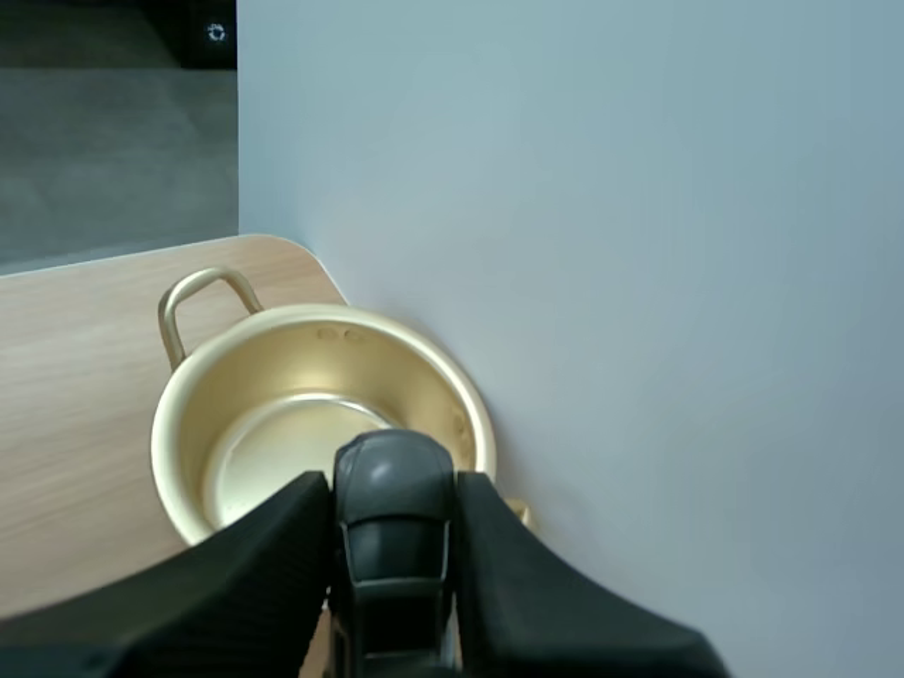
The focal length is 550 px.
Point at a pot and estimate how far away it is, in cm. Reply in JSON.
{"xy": [212, 410], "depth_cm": 29.8}
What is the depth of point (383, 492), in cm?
10.6
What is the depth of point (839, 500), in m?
0.17
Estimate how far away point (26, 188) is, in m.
1.27
